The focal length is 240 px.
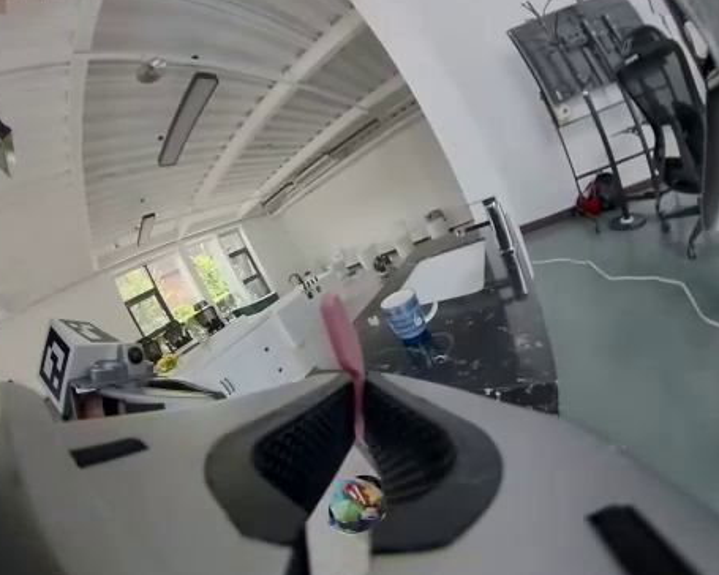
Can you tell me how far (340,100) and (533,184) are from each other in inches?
106.10

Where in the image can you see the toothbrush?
(342, 343)

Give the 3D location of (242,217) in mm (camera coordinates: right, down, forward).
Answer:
(-2903, -1696, 5365)

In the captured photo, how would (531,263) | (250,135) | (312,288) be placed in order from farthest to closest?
(312,288) → (250,135) → (531,263)

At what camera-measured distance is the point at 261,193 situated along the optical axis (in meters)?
4.968

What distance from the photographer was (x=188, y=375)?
4.488 ft

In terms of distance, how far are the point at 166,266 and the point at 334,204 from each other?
4.283 m

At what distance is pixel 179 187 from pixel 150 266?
2.441 meters

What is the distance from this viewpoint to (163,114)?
148.4cm

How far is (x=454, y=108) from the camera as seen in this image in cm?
112.9

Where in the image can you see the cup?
[405,313]

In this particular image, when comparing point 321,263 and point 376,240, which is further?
point 321,263

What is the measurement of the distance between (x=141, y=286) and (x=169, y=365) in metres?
4.336

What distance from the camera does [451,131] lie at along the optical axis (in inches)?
47.45

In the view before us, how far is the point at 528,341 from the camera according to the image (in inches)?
12.56

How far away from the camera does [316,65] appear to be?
173.0cm

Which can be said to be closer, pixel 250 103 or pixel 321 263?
pixel 250 103

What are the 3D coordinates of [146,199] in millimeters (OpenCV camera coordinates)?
(-3129, -1198, 2632)

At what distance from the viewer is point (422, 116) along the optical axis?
4.032 metres
